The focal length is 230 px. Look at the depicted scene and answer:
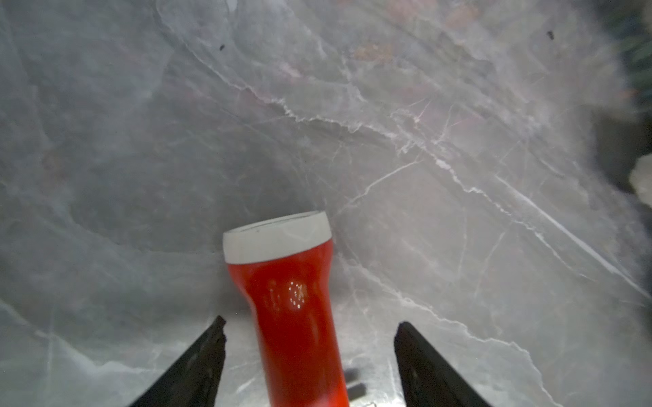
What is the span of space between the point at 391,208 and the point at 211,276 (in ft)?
0.367

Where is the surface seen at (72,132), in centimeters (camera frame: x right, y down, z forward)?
(-12.5, -3.5, 11.7)

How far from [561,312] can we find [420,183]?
0.445ft

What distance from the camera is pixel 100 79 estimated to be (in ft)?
0.401

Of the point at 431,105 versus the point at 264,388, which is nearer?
the point at 264,388

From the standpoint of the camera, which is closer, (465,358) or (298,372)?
(298,372)

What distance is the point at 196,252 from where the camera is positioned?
12.2cm

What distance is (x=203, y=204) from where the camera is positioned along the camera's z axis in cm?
12.5

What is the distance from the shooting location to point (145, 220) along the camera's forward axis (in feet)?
0.389

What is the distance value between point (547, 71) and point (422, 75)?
0.389 ft

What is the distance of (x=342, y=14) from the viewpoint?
15.6cm

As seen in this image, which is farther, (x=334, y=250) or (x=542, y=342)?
(x=542, y=342)

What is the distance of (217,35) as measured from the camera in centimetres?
13.7

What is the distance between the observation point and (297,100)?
0.467ft

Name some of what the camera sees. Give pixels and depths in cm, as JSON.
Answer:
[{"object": "red flashlight", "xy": [293, 300], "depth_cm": 9.6}]

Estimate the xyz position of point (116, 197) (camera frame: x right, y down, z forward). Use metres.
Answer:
(-0.102, -0.004, 0.117)

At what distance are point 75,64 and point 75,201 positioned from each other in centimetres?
6.9

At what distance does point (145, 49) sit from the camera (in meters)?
0.128
